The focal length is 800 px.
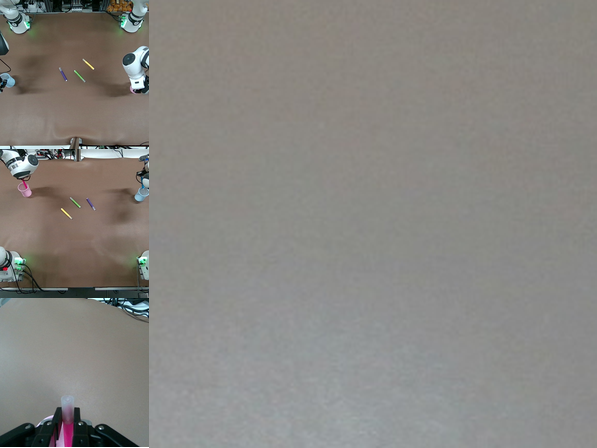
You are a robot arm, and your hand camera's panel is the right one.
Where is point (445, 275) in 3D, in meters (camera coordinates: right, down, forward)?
(0.030, 0.023, 0.357)

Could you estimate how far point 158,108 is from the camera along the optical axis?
342 millimetres

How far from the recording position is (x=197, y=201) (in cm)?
33.4

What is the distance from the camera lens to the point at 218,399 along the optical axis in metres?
0.311

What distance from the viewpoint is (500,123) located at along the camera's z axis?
38.9 centimetres

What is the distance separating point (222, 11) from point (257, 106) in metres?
0.049

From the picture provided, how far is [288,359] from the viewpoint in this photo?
0.325 metres

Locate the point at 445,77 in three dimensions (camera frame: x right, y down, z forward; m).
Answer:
(0.033, -0.069, 0.388)

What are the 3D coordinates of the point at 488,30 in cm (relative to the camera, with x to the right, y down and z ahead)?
(5.5, -9.4, 40.3)

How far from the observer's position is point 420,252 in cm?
35.6

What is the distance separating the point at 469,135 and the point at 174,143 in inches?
5.37

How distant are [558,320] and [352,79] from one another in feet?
0.469

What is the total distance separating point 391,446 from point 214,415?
0.242ft

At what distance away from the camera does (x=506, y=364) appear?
0.352 metres

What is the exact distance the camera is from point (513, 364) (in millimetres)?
353

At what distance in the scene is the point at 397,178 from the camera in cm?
36.4

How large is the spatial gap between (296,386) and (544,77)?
19.5 cm
